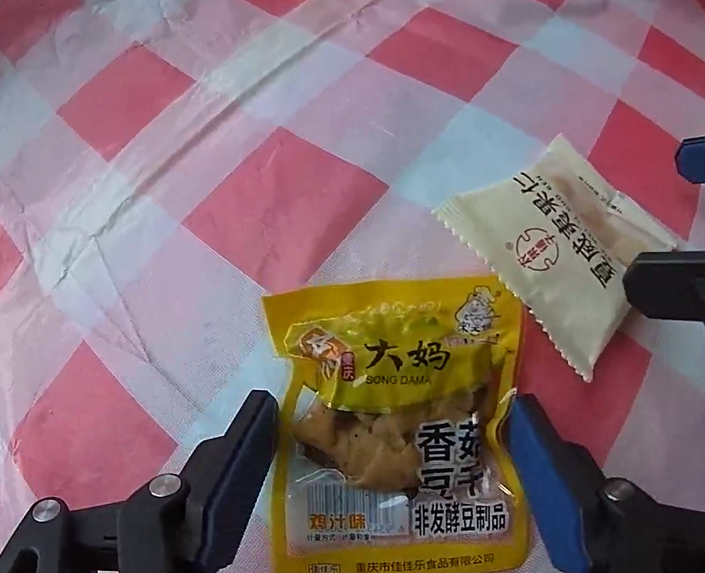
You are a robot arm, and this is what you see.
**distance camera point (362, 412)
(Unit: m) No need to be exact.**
Somewhere near 0.11 metres.

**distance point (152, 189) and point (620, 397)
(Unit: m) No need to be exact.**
Approximately 0.19 metres.

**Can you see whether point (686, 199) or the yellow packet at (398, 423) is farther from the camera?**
Point (686, 199) is deeper.

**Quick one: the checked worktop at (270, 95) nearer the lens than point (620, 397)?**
No

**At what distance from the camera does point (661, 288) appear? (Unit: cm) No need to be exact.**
About 9 centimetres from the camera.

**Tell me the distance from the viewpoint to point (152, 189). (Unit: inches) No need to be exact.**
Its depth is about 6 inches.

